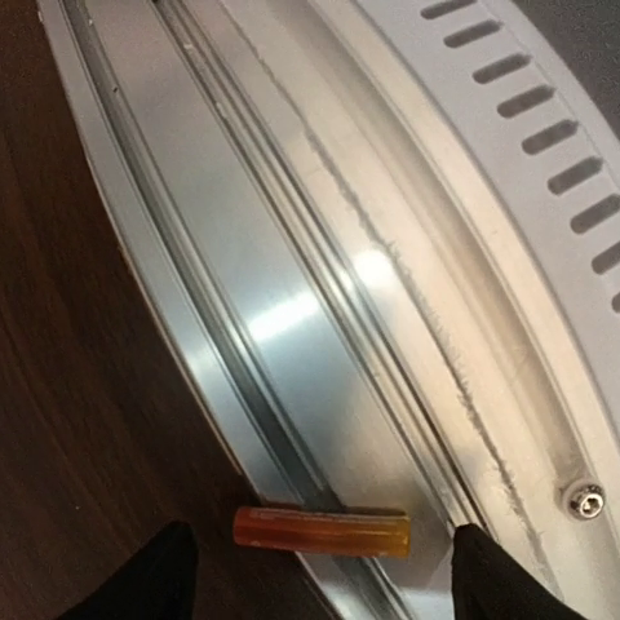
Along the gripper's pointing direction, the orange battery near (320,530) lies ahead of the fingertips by 0.6 centimetres.
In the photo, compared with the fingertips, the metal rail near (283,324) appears higher.
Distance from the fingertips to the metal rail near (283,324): 5.5 centimetres.
